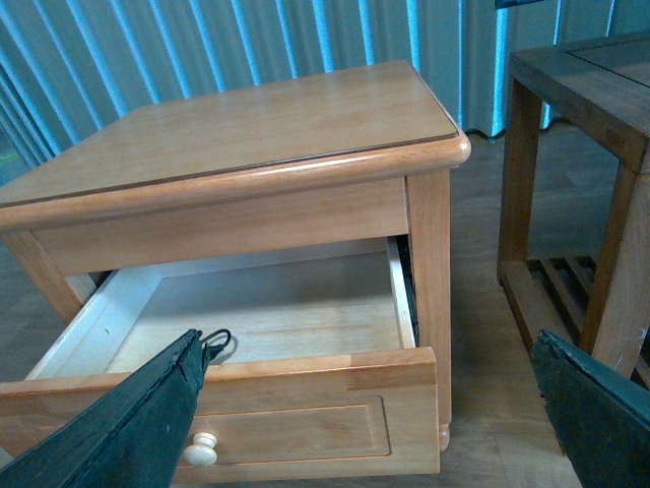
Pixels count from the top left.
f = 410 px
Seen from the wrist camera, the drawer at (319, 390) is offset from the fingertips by 1.3 cm left.
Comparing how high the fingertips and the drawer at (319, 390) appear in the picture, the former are higher.
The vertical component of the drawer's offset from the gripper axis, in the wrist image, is 16.0 cm down.
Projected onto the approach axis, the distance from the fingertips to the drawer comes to 12.1 cm.
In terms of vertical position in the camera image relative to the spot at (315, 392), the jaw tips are further up.
